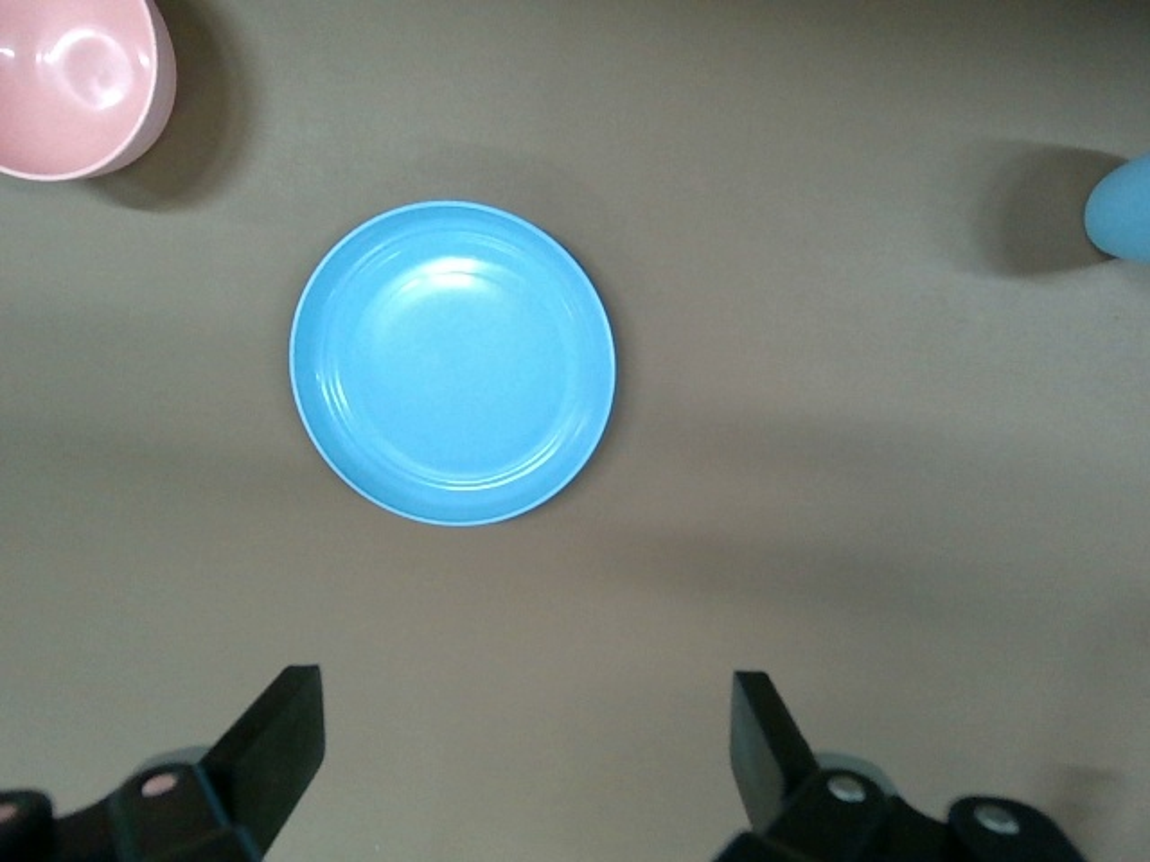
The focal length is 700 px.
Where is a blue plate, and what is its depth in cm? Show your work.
Pixel: (453, 351)
Edge pixels: (290, 363), (613, 363)
Size in the image = 613 - 290 = 323 px
Real size ≈ 19.9 cm
Depth = focal length * real size / size in the image = 700 * 19.9 / 323 = 43.1 cm
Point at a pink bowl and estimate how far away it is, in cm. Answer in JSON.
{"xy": [85, 63], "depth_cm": 40.1}
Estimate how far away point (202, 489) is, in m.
0.469
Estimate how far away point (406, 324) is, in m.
0.437
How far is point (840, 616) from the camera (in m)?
0.481
